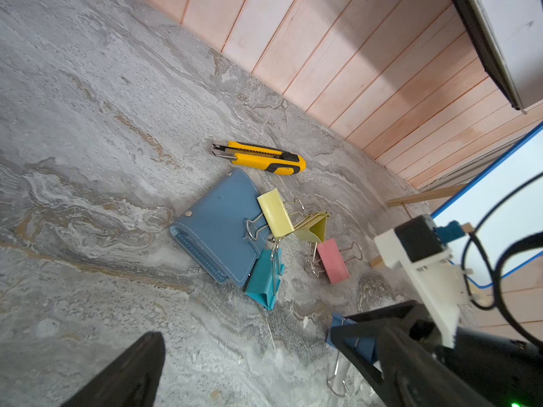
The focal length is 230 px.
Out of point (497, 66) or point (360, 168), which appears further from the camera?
point (360, 168)

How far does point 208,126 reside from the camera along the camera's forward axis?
285 millimetres

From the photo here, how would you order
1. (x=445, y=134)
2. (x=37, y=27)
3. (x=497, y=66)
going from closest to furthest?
(x=37, y=27), (x=497, y=66), (x=445, y=134)

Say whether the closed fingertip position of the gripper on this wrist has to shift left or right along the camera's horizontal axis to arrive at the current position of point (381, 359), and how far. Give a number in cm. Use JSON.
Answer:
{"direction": "right", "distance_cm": 4.7}

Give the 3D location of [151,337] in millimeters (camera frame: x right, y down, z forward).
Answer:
(-46, 49, 87)

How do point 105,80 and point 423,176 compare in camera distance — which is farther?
point 423,176

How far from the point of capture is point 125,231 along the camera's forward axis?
18.2cm

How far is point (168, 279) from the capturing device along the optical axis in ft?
0.608

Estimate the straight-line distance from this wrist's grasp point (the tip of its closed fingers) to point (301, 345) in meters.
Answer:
0.167

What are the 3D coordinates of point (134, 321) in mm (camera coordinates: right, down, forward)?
(-98, 78, 160)

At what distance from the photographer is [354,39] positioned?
0.415 metres

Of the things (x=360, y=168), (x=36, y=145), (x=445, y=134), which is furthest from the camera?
(x=445, y=134)

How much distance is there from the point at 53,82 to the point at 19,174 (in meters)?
0.089

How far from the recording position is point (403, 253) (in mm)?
176

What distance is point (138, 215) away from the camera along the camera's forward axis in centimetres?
19.3

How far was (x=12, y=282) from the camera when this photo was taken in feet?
0.440

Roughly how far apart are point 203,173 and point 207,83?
0.474ft

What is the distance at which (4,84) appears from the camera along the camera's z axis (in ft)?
0.576

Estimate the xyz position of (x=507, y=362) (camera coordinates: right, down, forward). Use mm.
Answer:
(159, 100, 151)

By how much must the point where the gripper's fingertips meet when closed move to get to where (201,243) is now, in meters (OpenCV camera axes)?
(-0.059, -0.021, 0.095)

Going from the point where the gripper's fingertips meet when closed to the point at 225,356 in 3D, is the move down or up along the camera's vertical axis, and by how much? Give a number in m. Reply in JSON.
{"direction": "down", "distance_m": 0.067}

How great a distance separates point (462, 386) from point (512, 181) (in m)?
0.362

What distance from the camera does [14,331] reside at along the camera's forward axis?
126mm

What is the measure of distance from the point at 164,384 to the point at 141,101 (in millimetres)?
242

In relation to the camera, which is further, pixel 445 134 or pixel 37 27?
pixel 445 134

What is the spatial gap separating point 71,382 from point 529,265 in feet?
2.924

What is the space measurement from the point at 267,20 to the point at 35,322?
44.8 cm
